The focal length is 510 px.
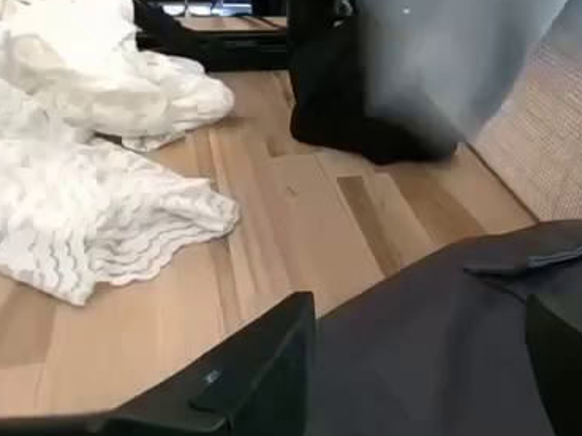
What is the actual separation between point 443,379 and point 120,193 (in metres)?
0.234

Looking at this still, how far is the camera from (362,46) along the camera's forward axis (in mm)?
423

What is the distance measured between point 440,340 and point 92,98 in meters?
0.319

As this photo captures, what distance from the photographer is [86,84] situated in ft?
1.333

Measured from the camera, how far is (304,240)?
0.344 meters

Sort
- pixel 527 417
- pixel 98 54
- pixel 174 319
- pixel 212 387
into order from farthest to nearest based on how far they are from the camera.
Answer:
pixel 98 54 → pixel 174 319 → pixel 527 417 → pixel 212 387

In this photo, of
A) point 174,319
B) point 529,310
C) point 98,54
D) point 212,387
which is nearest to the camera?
point 212,387

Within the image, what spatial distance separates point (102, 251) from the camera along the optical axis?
0.321 m

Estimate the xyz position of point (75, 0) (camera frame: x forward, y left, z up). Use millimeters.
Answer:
(431, 164, 168)

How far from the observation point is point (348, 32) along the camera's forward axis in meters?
0.454

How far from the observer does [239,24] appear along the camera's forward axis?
640 millimetres

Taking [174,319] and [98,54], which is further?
[98,54]

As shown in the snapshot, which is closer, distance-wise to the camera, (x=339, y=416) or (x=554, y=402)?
(x=554, y=402)

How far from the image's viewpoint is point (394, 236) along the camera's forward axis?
0.347 meters

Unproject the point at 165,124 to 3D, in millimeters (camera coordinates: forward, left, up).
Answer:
(440, 99, 76)

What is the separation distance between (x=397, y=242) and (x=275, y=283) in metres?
0.089

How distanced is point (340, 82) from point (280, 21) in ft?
0.815

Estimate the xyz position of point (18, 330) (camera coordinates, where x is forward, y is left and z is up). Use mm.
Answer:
(293, 140, -59)

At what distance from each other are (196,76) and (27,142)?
0.162m

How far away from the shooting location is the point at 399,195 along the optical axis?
387 mm

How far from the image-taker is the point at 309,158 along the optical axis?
427mm

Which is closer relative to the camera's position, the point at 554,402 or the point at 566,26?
the point at 554,402

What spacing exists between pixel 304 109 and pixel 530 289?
0.266 metres
